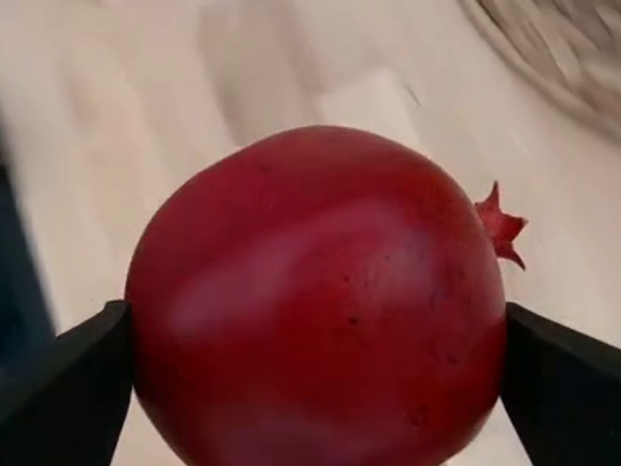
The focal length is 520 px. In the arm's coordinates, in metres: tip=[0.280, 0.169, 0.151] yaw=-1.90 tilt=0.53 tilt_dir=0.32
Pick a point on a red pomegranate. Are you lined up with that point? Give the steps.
Red pomegranate: at (312, 318)
Spot straight below the gripper: (320, 323)
Offset right in the picture ≈ 0.006 m
Offset up in the picture ≈ 0.004 m
Picture right, in the arm's axes = (cos(yaw), sin(yaw)) = (cos(-1.90), sin(-1.90)) = (-0.323, -0.946)
Picture up, in the arm's axes = (-sin(yaw), cos(yaw)) = (0.946, -0.323)
Move = offset right × picture right + offset up × picture up = 0.006 × (-0.323, -0.946) + 0.004 × (0.946, -0.323) = (0.002, -0.007) m
Target = tip + move = (0.280, 0.169) + (0.002, -0.007) = (0.282, 0.162) m
Distance to move = √(0.002² + (-0.007)²) = 0.007 m
Lined up (within 0.02 m)? 0.007 < 0.02, so yes
